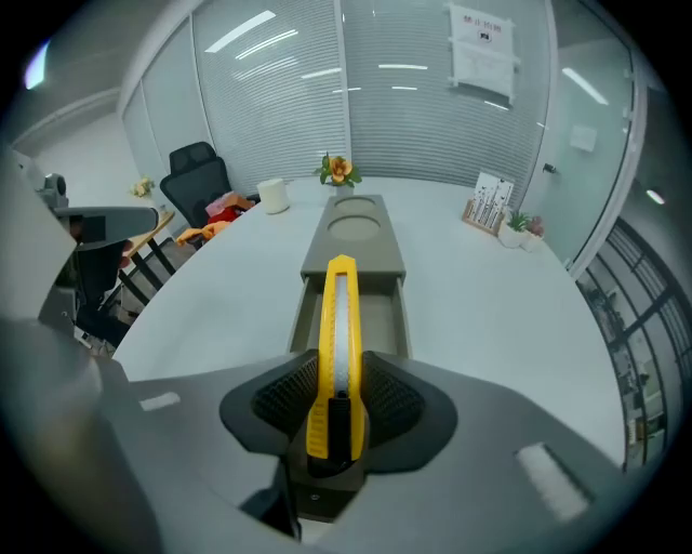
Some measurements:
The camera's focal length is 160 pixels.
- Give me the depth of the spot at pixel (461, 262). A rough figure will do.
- I'd estimate 262 millimetres.
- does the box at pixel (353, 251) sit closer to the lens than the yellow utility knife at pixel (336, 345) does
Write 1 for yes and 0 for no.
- 0
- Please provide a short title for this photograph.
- Robotic Gripper Above an Open Drawer
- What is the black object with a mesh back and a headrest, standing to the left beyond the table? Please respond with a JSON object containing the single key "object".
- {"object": "office chair"}
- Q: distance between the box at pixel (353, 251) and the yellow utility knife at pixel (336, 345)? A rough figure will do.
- Straight line: 120 millimetres.
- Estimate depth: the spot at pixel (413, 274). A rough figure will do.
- Its depth is about 249 millimetres.
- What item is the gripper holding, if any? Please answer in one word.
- Knife
